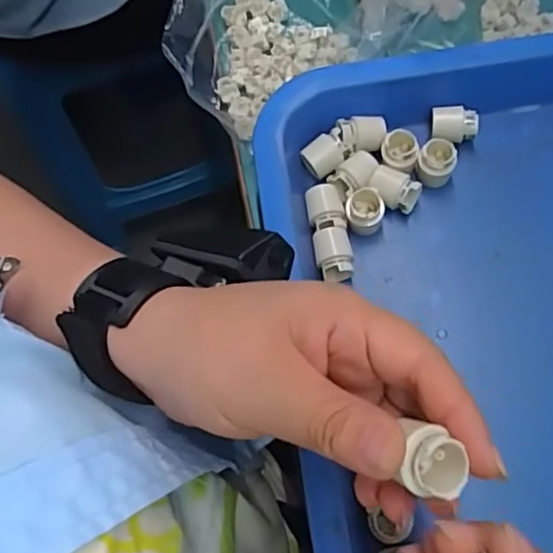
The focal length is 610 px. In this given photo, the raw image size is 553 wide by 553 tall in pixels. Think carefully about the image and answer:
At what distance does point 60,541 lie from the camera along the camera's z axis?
0.615 feet

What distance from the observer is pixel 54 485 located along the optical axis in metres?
0.20

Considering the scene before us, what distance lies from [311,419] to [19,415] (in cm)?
9.2

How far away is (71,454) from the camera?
204 millimetres

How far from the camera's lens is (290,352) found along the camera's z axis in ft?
0.67

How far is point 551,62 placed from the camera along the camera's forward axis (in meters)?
0.34

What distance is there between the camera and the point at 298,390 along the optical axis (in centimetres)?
19.8

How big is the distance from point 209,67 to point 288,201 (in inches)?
4.37

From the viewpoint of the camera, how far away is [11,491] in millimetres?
187

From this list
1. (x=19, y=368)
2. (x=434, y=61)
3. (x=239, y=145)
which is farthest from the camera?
(x=239, y=145)

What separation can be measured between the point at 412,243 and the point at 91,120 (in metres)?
0.79

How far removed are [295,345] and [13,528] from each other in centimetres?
9.7

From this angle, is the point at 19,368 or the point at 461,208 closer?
the point at 19,368

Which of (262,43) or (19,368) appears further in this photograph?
(262,43)

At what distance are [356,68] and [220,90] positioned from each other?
9.1 centimetres

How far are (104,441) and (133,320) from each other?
1.72 inches

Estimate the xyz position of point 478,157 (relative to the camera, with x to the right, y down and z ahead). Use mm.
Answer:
(124, -73, 362)

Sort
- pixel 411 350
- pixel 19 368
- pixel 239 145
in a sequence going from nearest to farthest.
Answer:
pixel 411 350, pixel 19 368, pixel 239 145

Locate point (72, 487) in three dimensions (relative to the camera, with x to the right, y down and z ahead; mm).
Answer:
(-63, 66, 199)

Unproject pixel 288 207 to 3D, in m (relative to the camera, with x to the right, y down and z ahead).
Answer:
(0.008, -0.040, 0.354)

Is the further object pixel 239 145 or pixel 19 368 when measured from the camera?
pixel 239 145

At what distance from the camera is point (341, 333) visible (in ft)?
0.67

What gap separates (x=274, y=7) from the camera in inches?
15.80
